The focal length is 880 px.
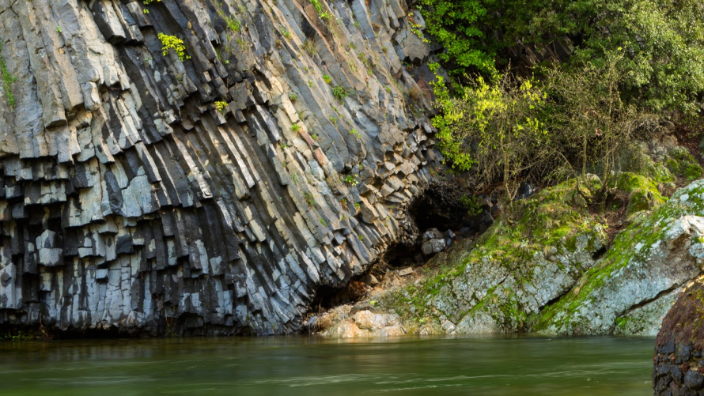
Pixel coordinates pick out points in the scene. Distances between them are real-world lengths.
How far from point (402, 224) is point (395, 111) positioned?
308cm

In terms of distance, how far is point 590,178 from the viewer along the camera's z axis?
71.3 feet

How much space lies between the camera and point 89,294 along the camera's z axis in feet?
68.6

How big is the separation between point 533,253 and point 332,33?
7895 mm

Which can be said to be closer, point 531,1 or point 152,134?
point 152,134

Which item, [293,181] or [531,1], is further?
[531,1]

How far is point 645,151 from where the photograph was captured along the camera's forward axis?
78.2ft

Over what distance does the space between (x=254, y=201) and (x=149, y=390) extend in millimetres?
9427

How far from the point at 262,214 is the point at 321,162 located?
197 cm

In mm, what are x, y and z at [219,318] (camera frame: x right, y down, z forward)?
(-3047, 2803, 21003)

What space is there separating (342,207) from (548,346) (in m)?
7.25

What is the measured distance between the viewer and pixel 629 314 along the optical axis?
17830 mm

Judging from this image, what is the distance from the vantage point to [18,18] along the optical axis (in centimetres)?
2011

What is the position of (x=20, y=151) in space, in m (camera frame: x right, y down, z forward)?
(-7.01, -0.99, 19.73)

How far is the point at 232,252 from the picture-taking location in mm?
20738

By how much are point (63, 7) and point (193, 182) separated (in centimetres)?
464

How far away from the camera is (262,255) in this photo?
20.8 m

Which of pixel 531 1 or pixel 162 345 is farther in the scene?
pixel 531 1

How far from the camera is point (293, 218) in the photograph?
20806 mm

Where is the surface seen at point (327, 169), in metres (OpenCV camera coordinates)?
(-0.56, -0.69, 21.54)

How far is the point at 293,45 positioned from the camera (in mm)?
22150
